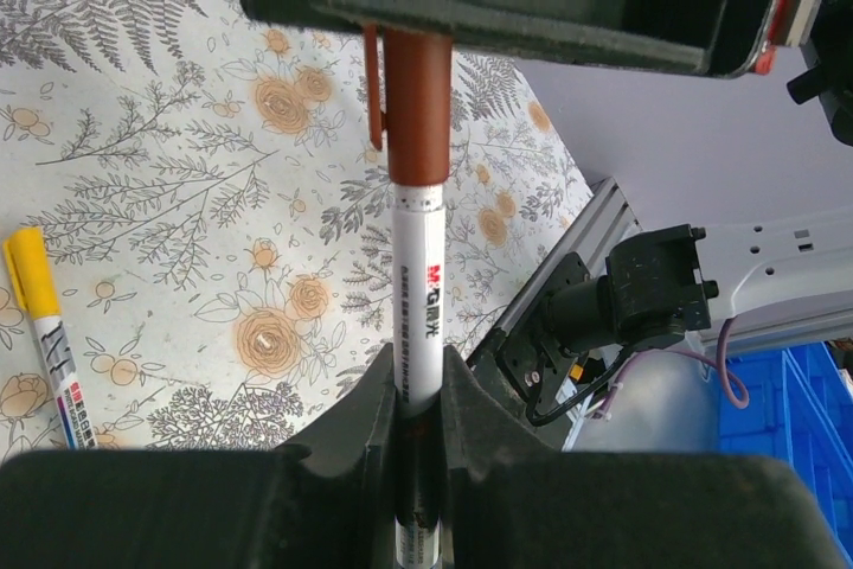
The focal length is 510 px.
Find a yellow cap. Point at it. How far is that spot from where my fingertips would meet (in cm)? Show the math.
Where the fingertips would meet: pixel (419, 356), depth ~ 14.9 cm
Yellow cap: pixel (26, 260), depth ~ 22.3 cm
Forward = object depth - fingertip depth = 22.3 - 14.9 = 7.4 cm
Right of the fingertips ~ -17.6 cm
Down from the fingertips ~ -3.2 cm
Distance = sqrt(forward**2 + right**2 + down**2) = sqrt(7.4**2 + (-17.6)**2 + (-3.2)**2) = 19.4 cm
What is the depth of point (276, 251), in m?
0.322
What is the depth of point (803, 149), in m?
0.585
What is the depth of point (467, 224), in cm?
46.2
